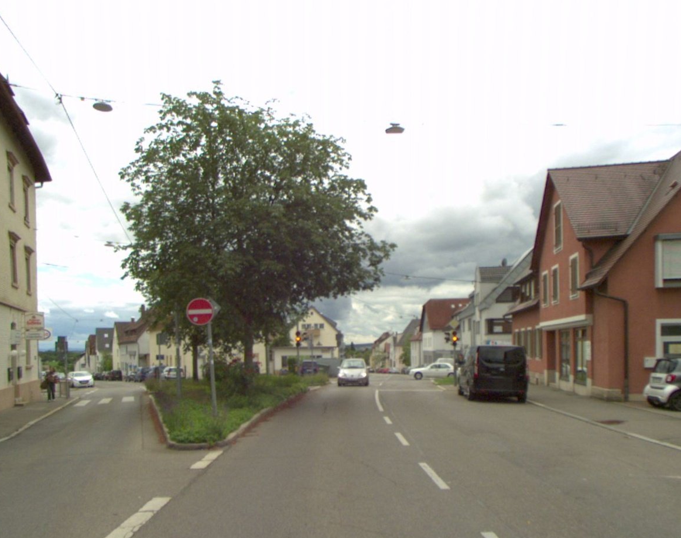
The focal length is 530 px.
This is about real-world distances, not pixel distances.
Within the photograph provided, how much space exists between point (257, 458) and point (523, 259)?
142 feet

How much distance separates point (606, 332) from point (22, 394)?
22.1m

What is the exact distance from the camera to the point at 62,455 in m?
9.59

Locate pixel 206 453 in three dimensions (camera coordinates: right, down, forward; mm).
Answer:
(-2306, 3148, 8599)

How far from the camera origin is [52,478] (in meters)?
7.43

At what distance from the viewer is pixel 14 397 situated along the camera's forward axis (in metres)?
19.0

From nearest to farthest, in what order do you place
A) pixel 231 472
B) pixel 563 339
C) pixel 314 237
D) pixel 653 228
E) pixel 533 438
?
pixel 231 472 → pixel 533 438 → pixel 314 237 → pixel 653 228 → pixel 563 339

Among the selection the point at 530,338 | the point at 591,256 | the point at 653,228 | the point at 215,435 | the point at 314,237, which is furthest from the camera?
the point at 530,338

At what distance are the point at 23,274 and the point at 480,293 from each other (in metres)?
41.4

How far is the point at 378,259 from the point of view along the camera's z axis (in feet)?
62.7

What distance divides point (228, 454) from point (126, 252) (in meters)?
13.0

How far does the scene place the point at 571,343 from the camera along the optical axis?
22953mm

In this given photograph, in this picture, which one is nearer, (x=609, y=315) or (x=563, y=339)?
(x=609, y=315)

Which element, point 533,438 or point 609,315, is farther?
point 609,315

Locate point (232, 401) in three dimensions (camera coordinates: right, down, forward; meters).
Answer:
(-3.02, 3.65, 14.13)

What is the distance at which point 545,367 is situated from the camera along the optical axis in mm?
27115

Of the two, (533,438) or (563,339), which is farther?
(563,339)

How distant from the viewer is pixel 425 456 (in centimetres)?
812

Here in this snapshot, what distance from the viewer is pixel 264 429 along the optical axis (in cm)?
1203

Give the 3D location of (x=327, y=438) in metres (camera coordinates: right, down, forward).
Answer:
(-0.30, 3.40, 10.28)

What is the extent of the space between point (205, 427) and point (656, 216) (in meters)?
16.4

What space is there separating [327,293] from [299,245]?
259cm

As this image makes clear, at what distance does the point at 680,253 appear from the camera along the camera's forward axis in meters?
17.7
